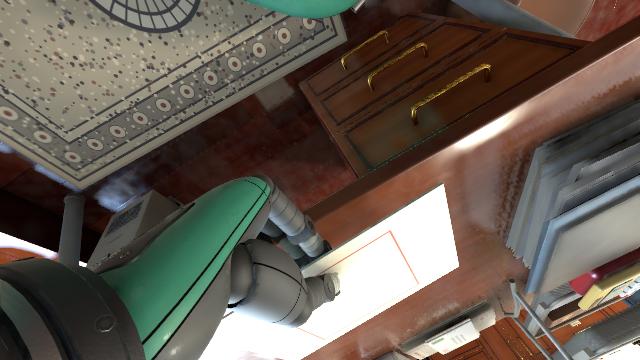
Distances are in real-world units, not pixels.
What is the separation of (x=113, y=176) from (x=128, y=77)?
0.393m

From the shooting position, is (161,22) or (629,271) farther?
(161,22)

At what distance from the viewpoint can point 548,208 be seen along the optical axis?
270 millimetres

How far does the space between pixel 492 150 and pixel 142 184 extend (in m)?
1.124

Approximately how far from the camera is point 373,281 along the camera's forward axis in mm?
209

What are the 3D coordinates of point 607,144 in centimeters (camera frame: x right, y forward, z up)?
(28.4, 24.3, 3.5)

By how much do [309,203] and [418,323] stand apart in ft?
2.654

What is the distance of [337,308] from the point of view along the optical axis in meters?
0.218

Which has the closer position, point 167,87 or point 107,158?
point 167,87

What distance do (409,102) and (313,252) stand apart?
1.382 ft

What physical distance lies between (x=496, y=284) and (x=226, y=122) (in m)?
0.913

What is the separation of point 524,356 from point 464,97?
108.51 inches

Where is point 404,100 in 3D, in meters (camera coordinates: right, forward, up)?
(0.172, 0.501, 0.162)

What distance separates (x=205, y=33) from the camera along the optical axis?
718 millimetres

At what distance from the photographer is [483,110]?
22.6 cm

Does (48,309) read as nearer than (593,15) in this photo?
Yes

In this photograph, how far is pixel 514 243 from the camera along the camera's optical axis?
1.221ft

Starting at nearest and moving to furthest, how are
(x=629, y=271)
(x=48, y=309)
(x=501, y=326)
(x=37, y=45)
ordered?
(x=48, y=309), (x=629, y=271), (x=37, y=45), (x=501, y=326)

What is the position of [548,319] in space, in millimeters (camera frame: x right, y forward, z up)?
(574, 617, -350)

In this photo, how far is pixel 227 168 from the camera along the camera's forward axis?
101.7cm

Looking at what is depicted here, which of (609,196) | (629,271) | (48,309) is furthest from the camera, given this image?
(629,271)

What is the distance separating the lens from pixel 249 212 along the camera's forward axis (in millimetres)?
108

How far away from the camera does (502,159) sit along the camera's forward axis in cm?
25.4
